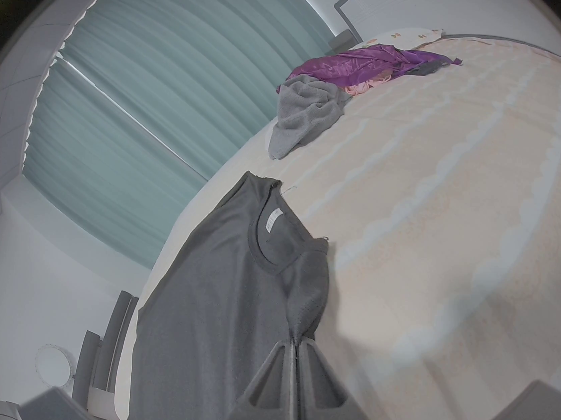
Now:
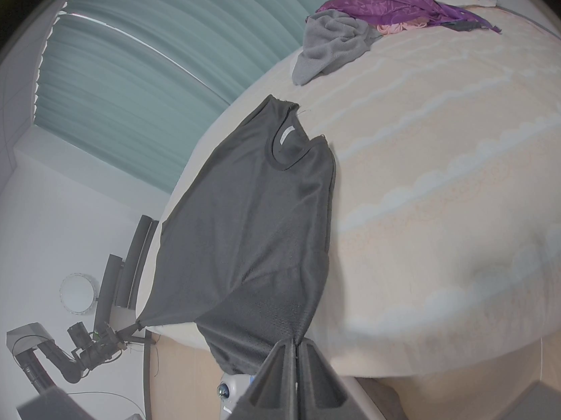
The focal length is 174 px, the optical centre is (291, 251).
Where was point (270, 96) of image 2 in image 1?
[248, 173]
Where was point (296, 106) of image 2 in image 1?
[279, 183]
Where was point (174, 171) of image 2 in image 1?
[155, 246]
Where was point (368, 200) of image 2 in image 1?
[416, 316]
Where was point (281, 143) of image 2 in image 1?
[268, 230]
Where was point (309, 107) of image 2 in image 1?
[293, 183]
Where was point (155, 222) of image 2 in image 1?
[134, 301]
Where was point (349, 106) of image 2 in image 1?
[345, 179]
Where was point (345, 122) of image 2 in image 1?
[347, 200]
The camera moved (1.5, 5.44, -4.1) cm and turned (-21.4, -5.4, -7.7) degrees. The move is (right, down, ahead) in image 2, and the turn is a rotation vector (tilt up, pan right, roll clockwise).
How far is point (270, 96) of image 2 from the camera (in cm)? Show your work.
Same point in image 1: (248, 173)
Lens distortion: too large to triangulate
Estimated depth ≈ 32.8 cm
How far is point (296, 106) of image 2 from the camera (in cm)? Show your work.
Same point in image 1: (279, 183)
Lens distortion: too large to triangulate
Estimated depth ≈ 26.2 cm
